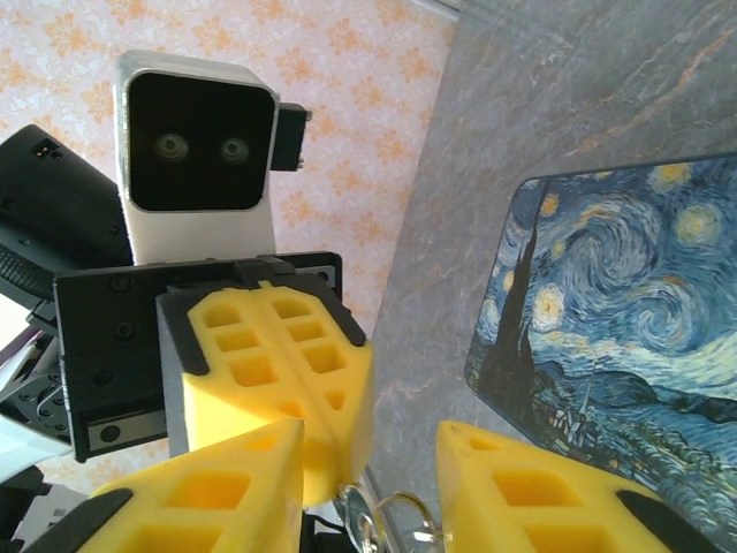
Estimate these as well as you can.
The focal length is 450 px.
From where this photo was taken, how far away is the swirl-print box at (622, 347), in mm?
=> ~170 millimetres
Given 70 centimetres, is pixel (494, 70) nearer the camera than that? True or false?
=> True
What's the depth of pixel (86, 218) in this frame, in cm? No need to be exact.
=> ~19 centimetres
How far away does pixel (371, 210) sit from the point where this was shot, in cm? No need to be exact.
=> ~76 centimetres
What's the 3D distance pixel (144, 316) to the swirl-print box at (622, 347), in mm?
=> ~170 millimetres
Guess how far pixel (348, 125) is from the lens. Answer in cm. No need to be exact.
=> ~73 centimetres
